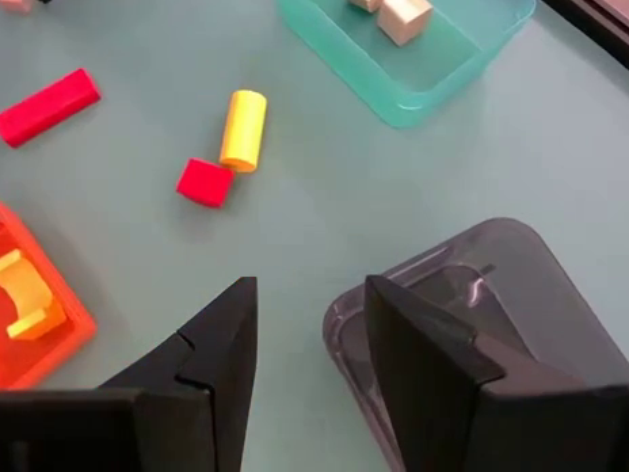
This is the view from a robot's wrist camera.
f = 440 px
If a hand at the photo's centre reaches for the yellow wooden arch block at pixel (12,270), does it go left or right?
Left.

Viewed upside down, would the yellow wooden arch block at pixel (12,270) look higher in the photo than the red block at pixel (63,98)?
Yes.

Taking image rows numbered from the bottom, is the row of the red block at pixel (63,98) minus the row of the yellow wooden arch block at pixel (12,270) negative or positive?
Positive.

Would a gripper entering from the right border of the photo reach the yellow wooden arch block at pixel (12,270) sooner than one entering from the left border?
No.

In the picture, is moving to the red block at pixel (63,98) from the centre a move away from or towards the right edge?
Away from.

